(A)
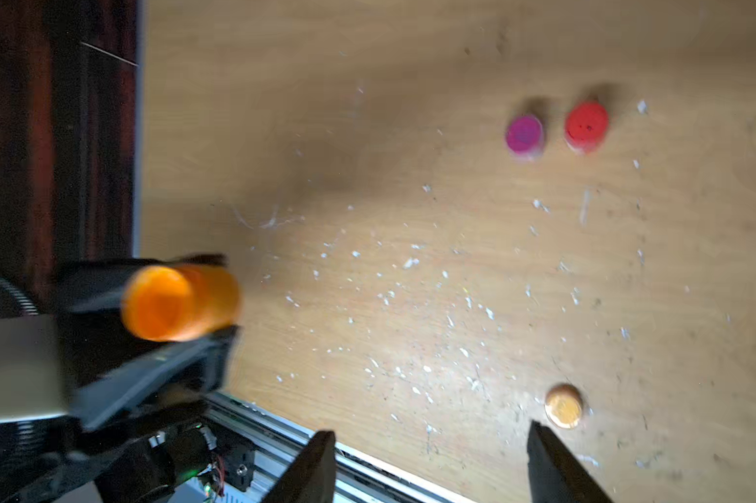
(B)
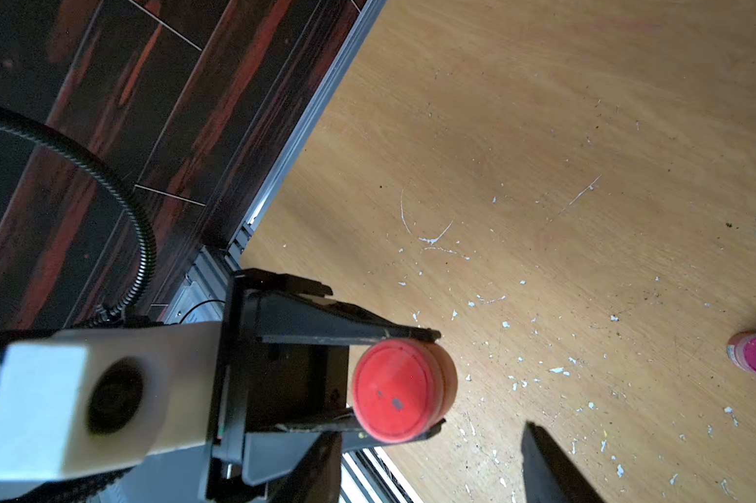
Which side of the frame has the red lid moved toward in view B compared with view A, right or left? Left.
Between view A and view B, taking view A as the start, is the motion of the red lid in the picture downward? Yes.
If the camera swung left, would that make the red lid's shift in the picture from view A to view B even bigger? No.
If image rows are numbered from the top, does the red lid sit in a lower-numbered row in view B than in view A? No.
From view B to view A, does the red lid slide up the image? Yes.
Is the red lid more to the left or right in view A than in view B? Right.
